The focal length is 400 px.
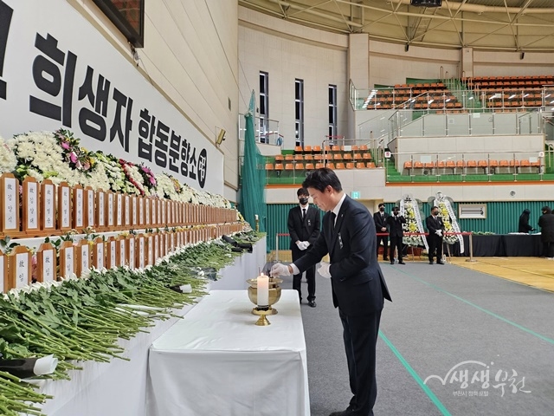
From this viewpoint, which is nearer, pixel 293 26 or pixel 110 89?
pixel 110 89

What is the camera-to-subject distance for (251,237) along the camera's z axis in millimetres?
6367

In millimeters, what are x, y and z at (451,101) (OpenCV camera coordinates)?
(6174, -3754, 14141)

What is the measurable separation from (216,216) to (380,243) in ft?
20.7

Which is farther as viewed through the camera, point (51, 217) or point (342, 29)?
point (342, 29)

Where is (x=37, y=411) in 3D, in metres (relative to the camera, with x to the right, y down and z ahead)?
(-0.46, 0.39, 0.78)

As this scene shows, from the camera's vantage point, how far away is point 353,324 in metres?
1.99

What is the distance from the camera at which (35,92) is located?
201 cm

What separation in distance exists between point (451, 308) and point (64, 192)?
4.39 metres

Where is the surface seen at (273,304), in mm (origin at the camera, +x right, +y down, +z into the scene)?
(-15, 470, 1946)

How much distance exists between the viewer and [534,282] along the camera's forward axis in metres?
6.38

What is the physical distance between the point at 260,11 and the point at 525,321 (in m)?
14.4

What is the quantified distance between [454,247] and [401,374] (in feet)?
29.5

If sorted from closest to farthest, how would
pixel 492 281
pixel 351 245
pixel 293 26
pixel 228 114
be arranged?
pixel 351 245, pixel 492 281, pixel 228 114, pixel 293 26

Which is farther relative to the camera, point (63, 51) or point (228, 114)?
point (228, 114)

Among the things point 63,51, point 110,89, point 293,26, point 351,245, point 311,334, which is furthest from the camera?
point 293,26

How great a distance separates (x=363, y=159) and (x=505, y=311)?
30.7 ft

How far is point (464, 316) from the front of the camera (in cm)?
426

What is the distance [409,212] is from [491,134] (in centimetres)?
496

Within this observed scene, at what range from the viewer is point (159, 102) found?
409cm

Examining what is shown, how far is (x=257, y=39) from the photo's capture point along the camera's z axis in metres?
15.3

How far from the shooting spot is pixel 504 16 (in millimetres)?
19047

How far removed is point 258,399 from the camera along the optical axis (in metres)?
1.36
